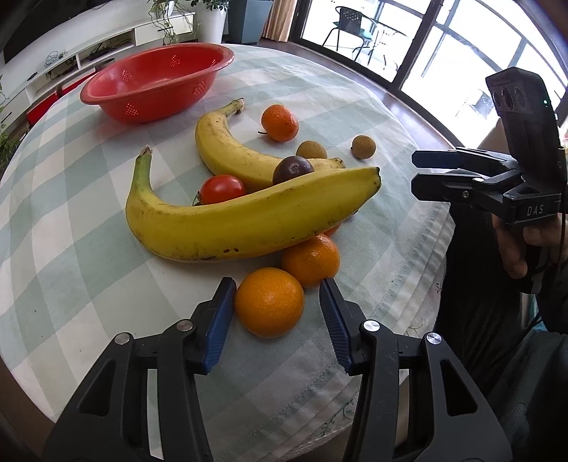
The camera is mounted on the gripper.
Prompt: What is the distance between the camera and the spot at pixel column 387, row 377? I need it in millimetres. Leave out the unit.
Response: 48

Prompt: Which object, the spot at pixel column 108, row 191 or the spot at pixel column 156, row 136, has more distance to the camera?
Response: spot at pixel column 156, row 136

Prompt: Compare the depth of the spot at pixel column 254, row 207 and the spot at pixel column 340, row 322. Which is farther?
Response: spot at pixel column 254, row 207

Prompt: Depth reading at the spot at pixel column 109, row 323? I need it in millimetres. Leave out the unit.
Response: 103

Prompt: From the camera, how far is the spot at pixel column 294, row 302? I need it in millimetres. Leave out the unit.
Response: 104

